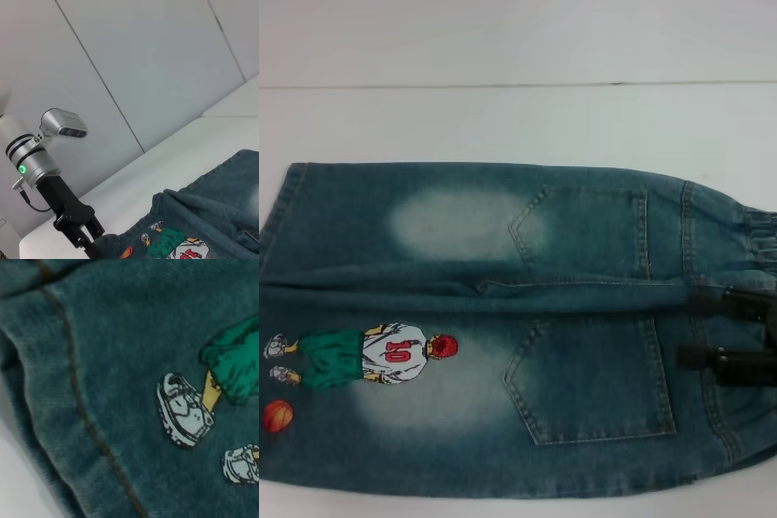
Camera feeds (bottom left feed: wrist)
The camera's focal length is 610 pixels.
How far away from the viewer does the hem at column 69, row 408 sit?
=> 18.9cm.
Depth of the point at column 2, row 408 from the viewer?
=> 18.9cm.
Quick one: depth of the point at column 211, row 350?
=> 21.8cm.
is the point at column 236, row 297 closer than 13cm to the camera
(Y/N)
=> N.
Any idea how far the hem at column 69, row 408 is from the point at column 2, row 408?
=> 1.9cm.
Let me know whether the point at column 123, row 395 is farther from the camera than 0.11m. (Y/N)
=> Y.
